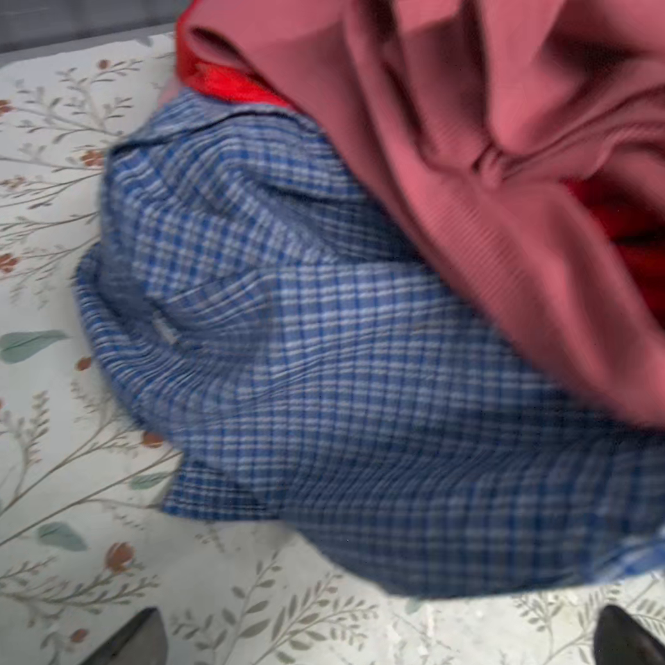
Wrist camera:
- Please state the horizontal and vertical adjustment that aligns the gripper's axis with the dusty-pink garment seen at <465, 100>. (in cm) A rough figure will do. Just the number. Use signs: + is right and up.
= (3, 10)
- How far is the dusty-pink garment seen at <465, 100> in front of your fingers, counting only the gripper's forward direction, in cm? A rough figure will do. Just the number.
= 10
